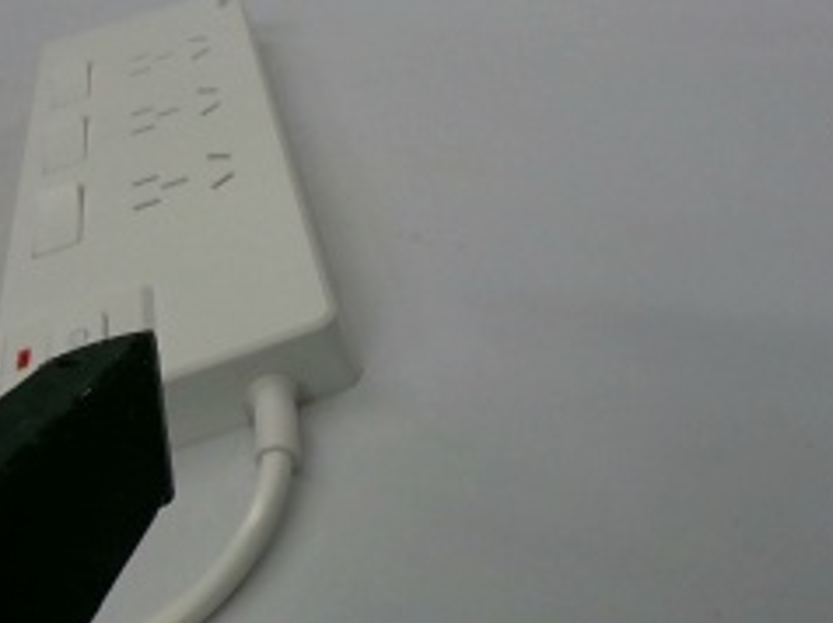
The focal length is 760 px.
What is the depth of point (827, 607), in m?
0.140
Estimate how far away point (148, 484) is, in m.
0.088
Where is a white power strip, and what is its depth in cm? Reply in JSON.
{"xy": [162, 239], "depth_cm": 20.9}
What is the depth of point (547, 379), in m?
0.186
